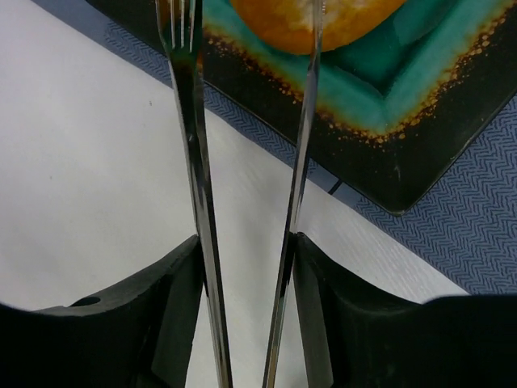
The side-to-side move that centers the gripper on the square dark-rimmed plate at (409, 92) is 7.7cm right.
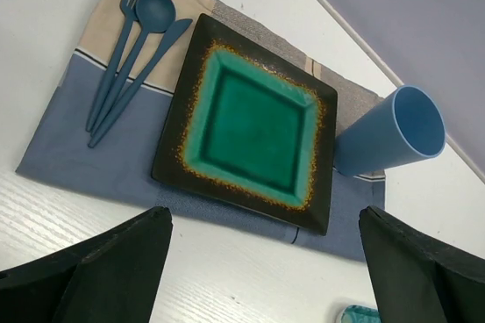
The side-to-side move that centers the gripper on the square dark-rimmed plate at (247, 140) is 2.8cm left.
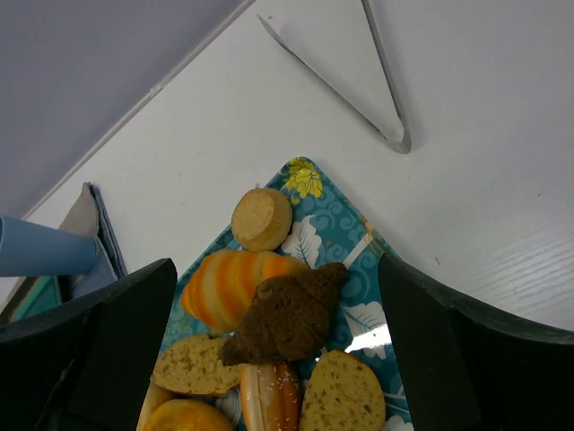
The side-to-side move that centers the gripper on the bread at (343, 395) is 4.6cm right.
